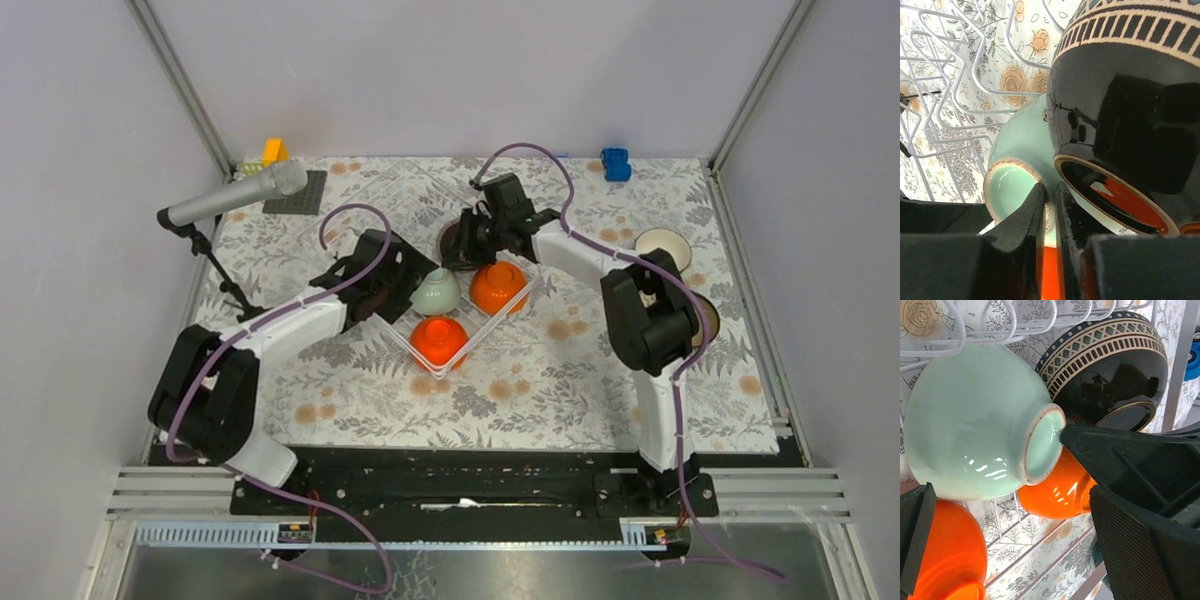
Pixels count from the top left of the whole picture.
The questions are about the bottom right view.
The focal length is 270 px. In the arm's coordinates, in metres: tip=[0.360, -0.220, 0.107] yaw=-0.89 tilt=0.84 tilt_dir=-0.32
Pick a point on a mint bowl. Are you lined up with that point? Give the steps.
Mint bowl: pixel (973, 425)
Where the gripper would land if it went straight down: (991, 475)
Error right in the image ≈ -0.004 m
Error up in the image ≈ 0.030 m
Image right, in the arm's axes = (cos(yaw), sin(yaw)) = (cos(-0.89), sin(-0.89)) = (0.629, -0.777)
Image up, in the arm's axes = (-sin(yaw), cos(yaw)) = (0.777, 0.629)
Move = error right · image right + error up · image up = -0.004 · (0.629, -0.777) + 0.030 · (0.777, 0.629) = (0.021, 0.022) m
Target = tip + move = (0.360, -0.220) + (0.021, 0.022) = (0.381, -0.198) m
Length of the move = √(0.021² + 0.022²) = 0.030 m
Lined up (within 0.02 m)? 0.030 ≥ 0.02, so no
